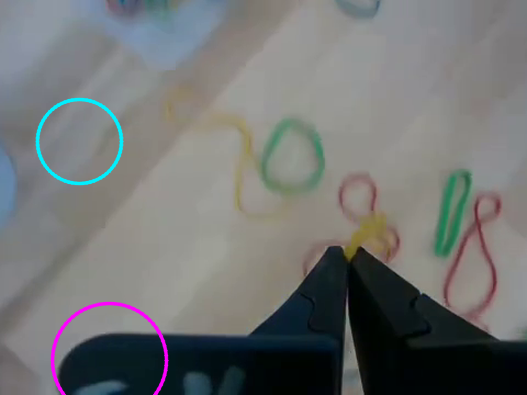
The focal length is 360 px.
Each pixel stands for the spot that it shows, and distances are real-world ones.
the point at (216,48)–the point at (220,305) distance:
21.9 cm
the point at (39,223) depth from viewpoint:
31.9 cm
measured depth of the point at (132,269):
30.8 cm
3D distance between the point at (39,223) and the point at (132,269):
8.8 cm
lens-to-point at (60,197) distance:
31.8 cm
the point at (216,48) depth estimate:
31.2 cm
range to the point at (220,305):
29.8 cm
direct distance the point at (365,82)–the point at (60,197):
27.6 cm
